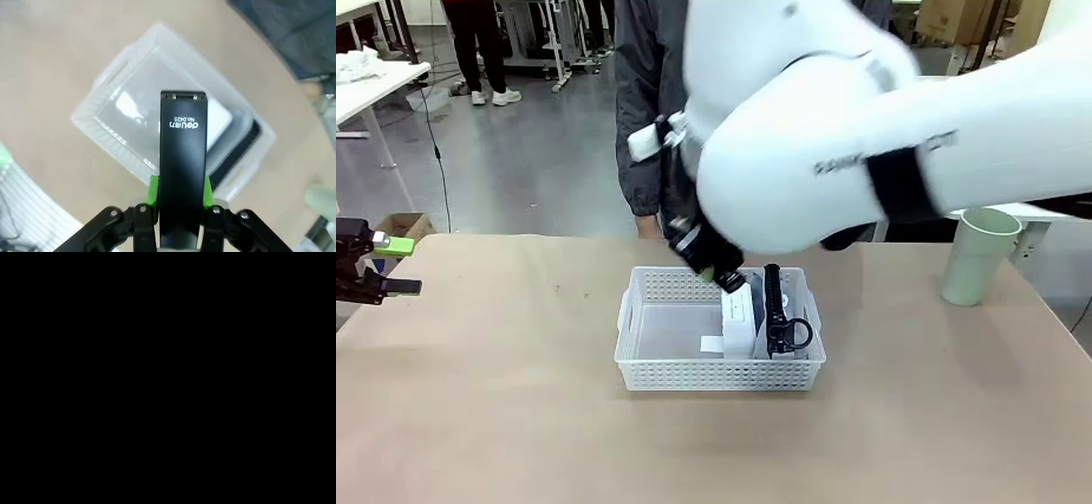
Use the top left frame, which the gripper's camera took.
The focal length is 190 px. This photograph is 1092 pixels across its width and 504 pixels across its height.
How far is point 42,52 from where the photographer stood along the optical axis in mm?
318

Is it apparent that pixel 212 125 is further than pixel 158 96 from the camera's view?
No

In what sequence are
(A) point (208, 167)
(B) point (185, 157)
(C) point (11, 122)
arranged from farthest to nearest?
(C) point (11, 122) → (A) point (208, 167) → (B) point (185, 157)

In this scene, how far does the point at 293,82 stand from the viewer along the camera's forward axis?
39.3cm

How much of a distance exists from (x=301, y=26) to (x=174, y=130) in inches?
16.18

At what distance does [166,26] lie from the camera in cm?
34.9

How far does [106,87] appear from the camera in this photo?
29.6cm

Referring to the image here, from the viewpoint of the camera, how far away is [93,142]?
34.5 centimetres

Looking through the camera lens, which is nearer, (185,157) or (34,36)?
(185,157)

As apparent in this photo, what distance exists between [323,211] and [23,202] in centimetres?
87.7

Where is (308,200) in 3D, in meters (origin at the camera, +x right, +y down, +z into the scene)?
(0.402, 0.200, 0.411)

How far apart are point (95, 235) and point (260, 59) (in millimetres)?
443

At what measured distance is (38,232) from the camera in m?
0.466

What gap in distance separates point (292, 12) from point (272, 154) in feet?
1.065

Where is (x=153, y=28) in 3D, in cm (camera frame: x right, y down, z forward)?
(-2.4, -16.7, 27.7)

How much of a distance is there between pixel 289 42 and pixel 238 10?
0.485 feet

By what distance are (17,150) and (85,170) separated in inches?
6.78

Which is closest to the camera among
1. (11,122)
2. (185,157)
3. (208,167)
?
(185,157)

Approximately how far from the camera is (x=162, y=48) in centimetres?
34.2

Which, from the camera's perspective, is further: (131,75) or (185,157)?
(131,75)

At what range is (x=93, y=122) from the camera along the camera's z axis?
0.334 meters

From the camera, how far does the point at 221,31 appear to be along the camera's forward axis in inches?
14.29

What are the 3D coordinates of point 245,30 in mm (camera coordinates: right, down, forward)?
(180, -233, 371)
